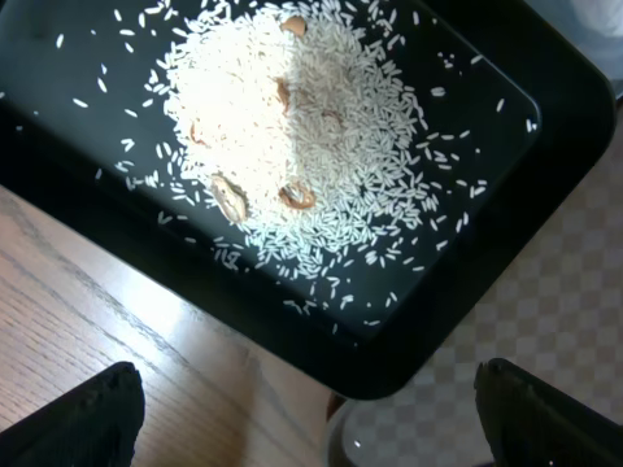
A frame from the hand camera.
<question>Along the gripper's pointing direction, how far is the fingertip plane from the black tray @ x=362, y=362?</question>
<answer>11.0 cm</answer>
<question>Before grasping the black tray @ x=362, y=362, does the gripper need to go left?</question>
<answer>no</answer>
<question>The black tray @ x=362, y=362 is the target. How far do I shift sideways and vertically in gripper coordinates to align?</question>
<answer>3.1 cm right, 9.6 cm down</answer>
